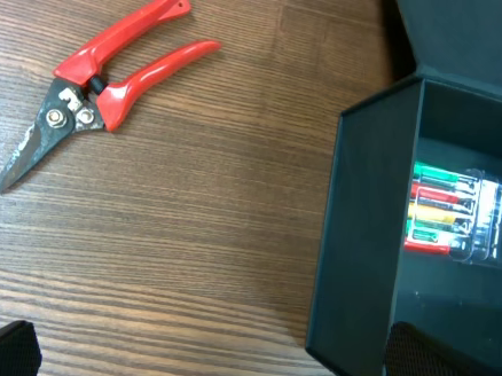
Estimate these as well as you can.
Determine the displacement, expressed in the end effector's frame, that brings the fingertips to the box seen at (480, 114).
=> right: 0.171 m, up: 0.022 m and forward: 0.168 m
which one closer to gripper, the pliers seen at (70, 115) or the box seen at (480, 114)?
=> the pliers
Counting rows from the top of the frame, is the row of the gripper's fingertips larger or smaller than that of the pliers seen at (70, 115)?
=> larger
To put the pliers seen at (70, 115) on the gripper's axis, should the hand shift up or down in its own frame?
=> up
